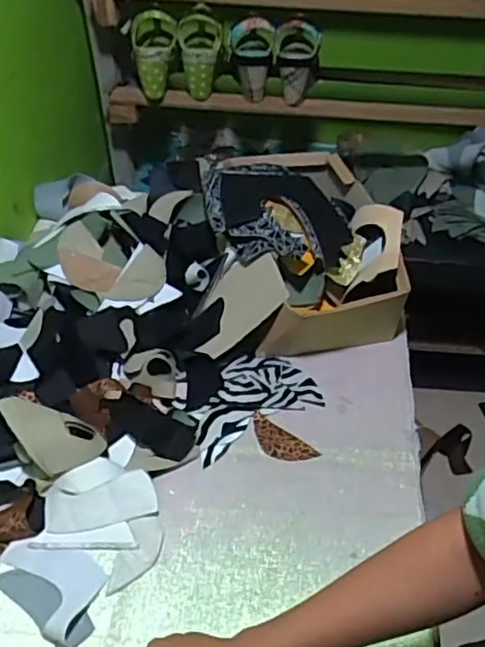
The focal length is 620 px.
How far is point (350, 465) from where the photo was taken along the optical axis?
76.6cm

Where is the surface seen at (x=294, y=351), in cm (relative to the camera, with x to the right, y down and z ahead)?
(7.3, 4.0, 87.5)

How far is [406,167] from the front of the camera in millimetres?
1400

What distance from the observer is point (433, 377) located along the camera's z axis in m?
1.756

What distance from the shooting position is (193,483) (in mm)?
735

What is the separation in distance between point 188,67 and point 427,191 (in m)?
0.593

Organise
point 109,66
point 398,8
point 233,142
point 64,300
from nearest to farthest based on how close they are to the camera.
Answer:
point 64,300 → point 398,8 → point 109,66 → point 233,142

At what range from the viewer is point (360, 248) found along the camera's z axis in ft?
3.038

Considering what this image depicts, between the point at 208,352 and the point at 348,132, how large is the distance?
2.977ft

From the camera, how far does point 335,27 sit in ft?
4.065

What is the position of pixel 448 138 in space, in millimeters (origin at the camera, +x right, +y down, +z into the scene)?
(509, -458, 1507)

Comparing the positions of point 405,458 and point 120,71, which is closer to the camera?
point 405,458

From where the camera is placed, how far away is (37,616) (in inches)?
25.14

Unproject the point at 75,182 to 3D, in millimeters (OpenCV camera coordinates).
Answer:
(-288, -244, 1079)

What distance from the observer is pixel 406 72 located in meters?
1.341

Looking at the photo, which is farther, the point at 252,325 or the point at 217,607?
the point at 252,325

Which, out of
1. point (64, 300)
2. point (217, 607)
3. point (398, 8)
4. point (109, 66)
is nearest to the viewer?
point (217, 607)

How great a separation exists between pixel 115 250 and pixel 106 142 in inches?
20.96

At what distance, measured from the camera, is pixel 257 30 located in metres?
1.134

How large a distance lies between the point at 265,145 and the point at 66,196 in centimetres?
64.7

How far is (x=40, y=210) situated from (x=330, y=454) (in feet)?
2.111

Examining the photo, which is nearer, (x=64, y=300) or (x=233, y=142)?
(x=64, y=300)

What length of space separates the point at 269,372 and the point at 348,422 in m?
0.127
